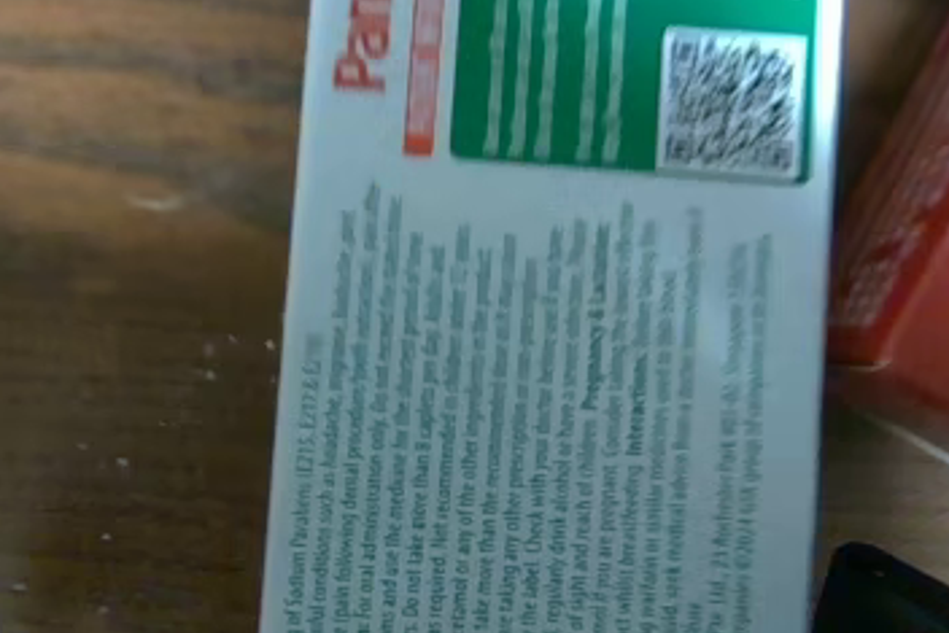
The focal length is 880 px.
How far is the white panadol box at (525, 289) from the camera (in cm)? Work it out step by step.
Real size ~ 4.9 cm
Endpoints: (293, 276), (823, 307)
Size in pixels = sqrt((823 - 293)**2 + (307 - 276)**2) = 531 px
Distance = focal length * real size / size in pixels = 880 * 4.9 / 531 = 8.1 cm
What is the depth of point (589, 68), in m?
0.082
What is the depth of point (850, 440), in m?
0.103
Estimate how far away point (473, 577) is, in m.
0.081
